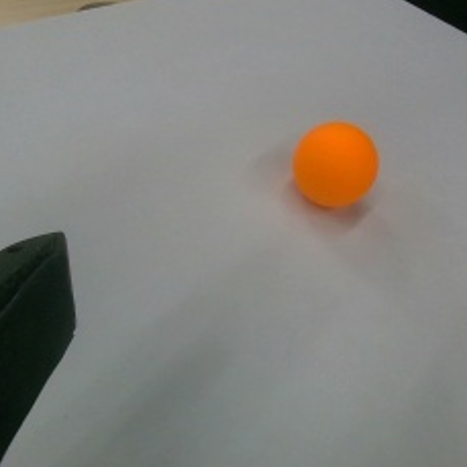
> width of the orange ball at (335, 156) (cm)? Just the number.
3.7
